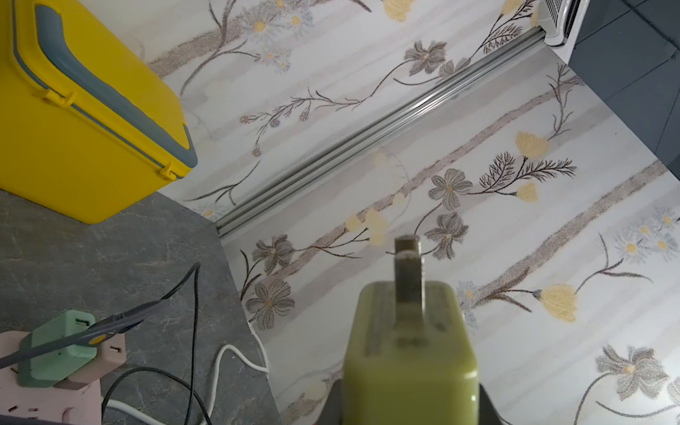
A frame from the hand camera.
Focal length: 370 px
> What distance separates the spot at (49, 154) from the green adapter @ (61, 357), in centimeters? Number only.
21.8
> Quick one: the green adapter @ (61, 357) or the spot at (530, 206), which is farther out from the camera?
spot at (530, 206)
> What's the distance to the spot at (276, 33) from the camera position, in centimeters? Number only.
66.0
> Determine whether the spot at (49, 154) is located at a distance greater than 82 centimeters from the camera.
No.
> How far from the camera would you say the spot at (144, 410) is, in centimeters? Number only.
49.2
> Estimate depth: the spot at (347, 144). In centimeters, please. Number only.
96.8
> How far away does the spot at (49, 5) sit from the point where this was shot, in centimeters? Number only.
42.1
